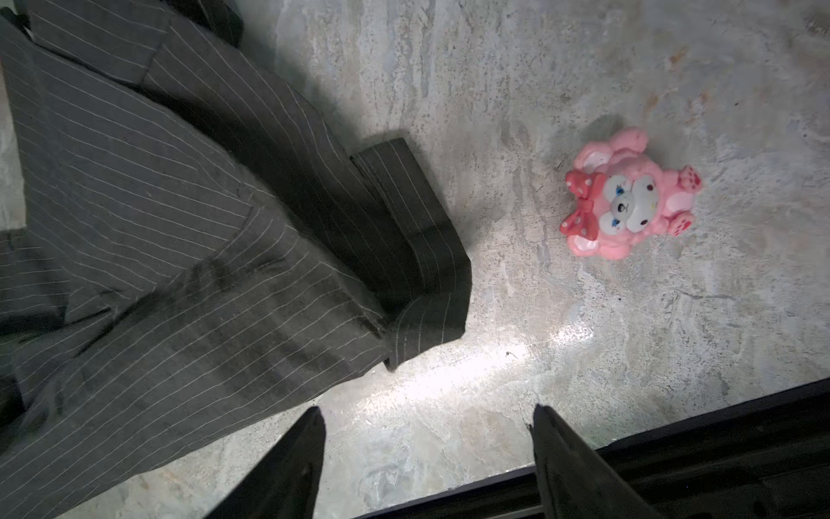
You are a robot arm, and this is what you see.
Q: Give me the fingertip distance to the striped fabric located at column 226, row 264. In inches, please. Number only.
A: 8.6
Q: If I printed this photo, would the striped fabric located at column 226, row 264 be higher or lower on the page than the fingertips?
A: higher
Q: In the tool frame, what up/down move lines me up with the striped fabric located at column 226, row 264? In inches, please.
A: down by 1.0
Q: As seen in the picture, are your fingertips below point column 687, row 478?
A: no
